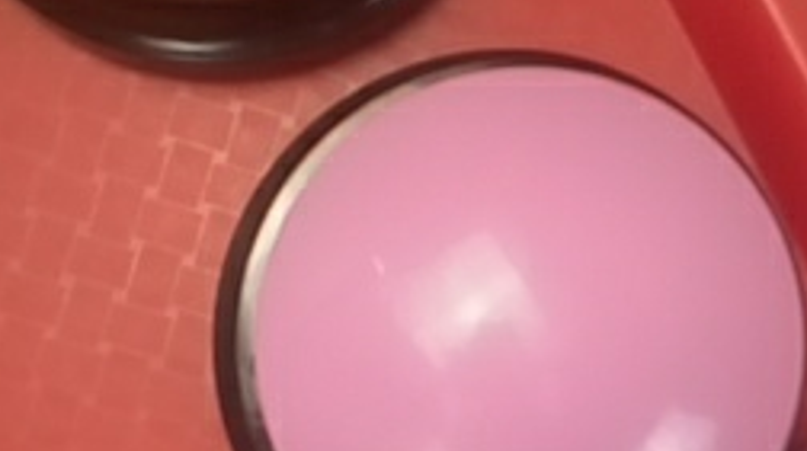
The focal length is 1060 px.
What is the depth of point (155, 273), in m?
0.16
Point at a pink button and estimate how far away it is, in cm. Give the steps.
Position in the image: (517, 343)
Opposite edges: (238, 343), (805, 343)
Span in pixels = 805 − 238 = 567 px
Physical span ≈ 7.3 cm
Distance from the camera = focal length × physical span / span in pixels = 1060 × 7.3 / 567 = 13.6 cm
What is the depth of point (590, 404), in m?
0.13
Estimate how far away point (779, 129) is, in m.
0.16
